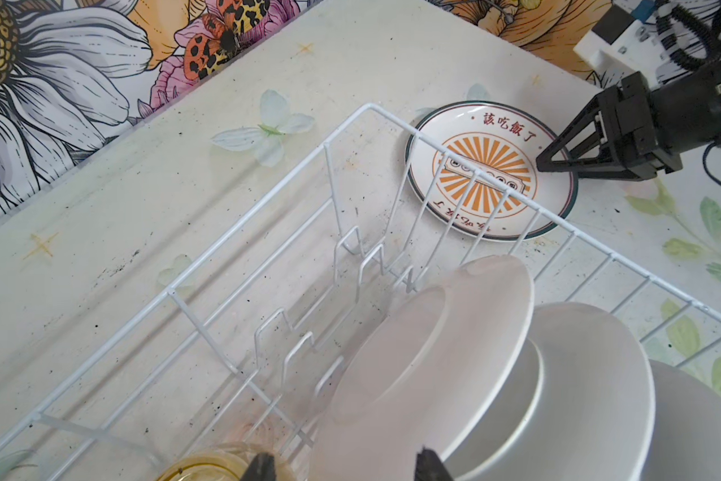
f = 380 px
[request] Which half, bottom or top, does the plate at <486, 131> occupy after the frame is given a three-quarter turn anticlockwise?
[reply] bottom
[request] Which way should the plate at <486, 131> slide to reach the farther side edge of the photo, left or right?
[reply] left
